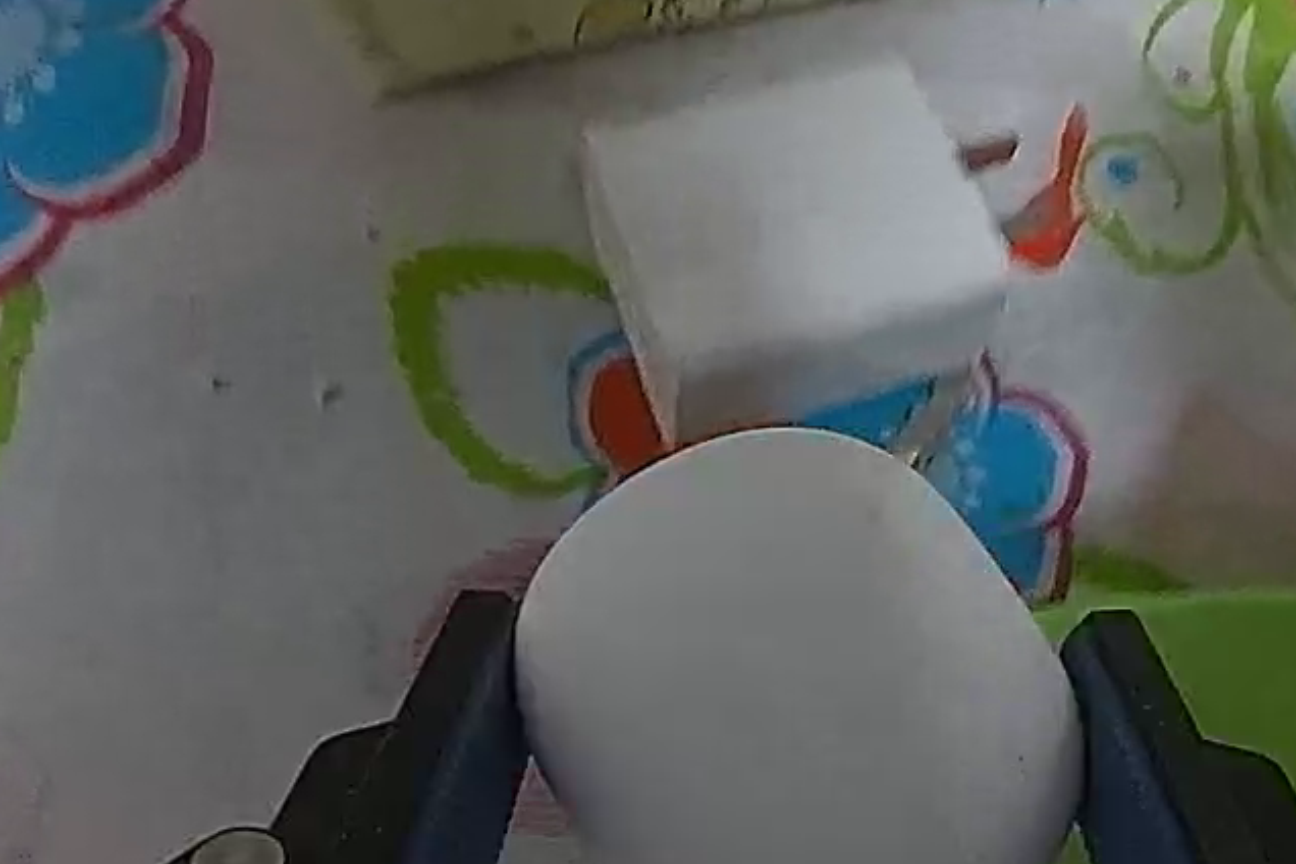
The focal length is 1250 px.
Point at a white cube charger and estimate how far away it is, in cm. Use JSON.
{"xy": [799, 251], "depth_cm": 15.3}
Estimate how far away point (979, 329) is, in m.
0.162
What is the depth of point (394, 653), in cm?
15.0
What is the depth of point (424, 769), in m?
0.086
